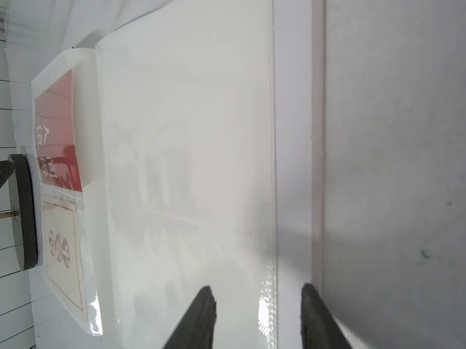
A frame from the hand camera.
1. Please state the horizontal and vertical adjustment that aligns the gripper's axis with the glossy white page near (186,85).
Left: 1.5 in / up: 2.6 in.
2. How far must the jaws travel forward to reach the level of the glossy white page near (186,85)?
2.8 in.
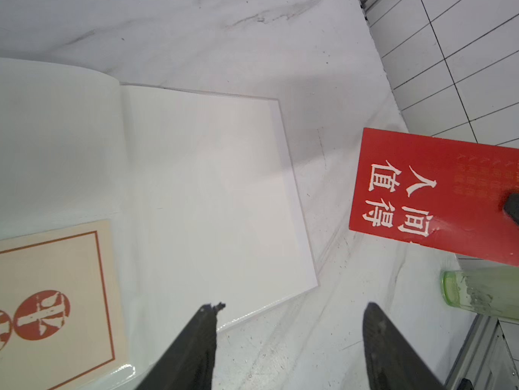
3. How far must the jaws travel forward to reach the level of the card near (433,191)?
5.0 in.
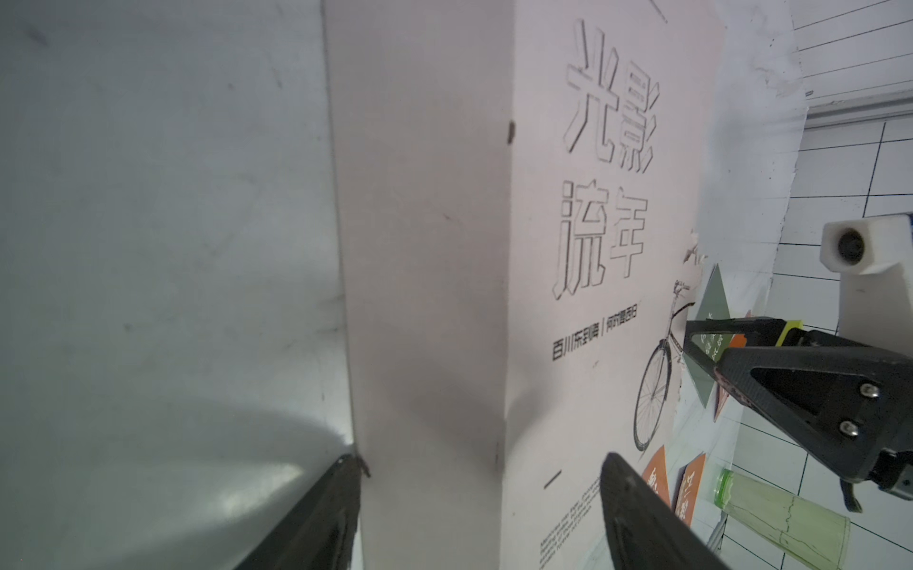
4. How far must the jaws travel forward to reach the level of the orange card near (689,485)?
7.2 in.
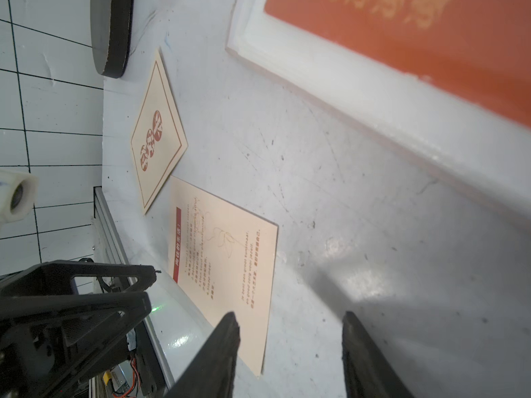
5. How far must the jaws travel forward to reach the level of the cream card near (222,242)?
2.5 in.
